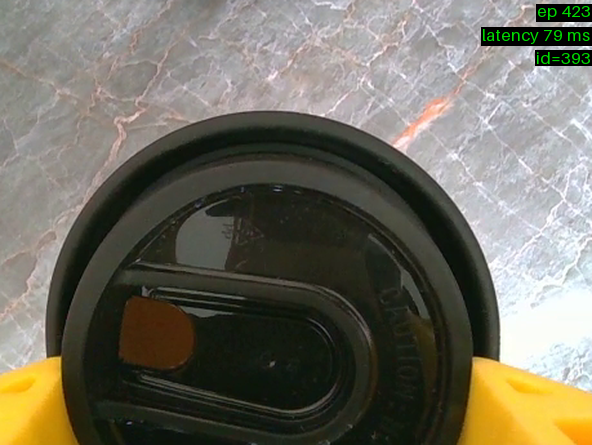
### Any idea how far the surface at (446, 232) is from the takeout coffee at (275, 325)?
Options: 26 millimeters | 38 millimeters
38 millimeters

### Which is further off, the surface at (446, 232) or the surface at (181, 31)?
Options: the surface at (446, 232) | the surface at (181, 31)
the surface at (181, 31)

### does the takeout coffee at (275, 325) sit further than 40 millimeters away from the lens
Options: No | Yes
Yes

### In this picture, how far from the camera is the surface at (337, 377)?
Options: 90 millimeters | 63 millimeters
90 millimeters

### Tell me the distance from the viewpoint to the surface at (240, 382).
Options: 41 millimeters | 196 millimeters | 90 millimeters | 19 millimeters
90 millimeters

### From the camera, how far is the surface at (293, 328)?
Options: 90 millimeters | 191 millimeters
90 millimeters

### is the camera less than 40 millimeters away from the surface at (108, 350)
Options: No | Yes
No

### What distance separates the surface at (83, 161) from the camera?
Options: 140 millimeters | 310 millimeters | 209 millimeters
209 millimeters

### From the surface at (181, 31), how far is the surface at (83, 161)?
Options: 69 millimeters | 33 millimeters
69 millimeters

